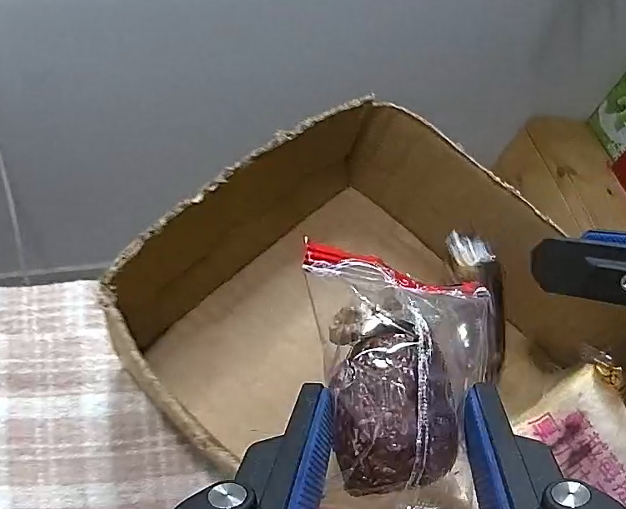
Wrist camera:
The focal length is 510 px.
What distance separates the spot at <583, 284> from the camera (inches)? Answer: 5.5 in.
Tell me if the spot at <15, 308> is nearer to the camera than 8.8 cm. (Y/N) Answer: N.
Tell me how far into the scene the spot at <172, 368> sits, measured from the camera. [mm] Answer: 210 mm.
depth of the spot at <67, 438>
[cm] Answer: 18.7 cm.
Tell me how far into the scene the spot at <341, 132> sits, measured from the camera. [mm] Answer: 243 mm.
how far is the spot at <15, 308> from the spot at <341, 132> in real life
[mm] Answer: 179 mm.
